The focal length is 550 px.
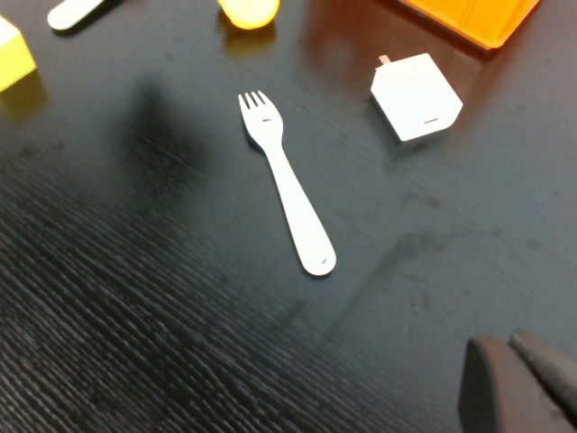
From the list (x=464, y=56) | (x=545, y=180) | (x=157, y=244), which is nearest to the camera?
(x=157, y=244)

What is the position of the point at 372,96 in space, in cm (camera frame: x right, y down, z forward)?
(6.7, -10.2, 42.6)

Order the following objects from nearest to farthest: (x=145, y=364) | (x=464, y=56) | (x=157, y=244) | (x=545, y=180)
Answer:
(x=145, y=364) → (x=157, y=244) → (x=545, y=180) → (x=464, y=56)

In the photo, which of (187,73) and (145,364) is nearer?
(145,364)

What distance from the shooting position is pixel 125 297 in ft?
1.096

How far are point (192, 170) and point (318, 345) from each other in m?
0.147

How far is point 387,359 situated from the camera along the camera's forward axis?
0.332 metres

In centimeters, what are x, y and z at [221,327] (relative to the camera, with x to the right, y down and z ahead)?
(-4.0, 6.0, 33.1)

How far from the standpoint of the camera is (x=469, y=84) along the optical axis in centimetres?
44.2

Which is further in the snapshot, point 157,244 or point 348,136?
point 348,136

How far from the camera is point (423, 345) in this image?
0.338 meters

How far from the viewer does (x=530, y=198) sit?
39.7 cm

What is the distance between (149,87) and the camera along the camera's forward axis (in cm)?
40.8

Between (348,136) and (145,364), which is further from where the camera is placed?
(348,136)

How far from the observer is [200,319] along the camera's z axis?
1.089 ft

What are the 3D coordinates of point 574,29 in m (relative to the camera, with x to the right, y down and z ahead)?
(0.253, -0.175, 0.483)

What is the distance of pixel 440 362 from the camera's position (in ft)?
1.095

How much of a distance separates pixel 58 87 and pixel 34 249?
12.9 cm

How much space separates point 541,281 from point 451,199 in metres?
0.080

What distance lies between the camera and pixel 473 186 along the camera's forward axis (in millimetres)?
397

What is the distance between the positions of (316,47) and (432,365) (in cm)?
26.3

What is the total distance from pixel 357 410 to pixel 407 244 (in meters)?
0.116

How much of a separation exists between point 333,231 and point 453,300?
0.090 meters
